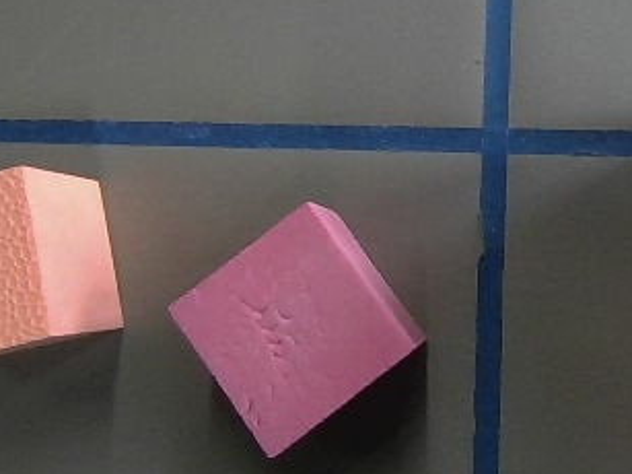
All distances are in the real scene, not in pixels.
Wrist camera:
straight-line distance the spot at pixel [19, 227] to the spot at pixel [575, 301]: 203 millimetres
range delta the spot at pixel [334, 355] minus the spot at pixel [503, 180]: -48 millimetres
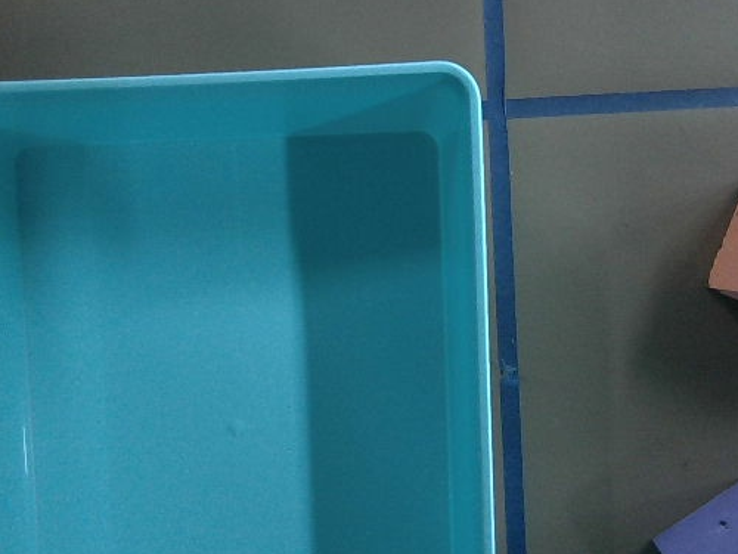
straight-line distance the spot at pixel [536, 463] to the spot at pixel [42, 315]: 271 millimetres
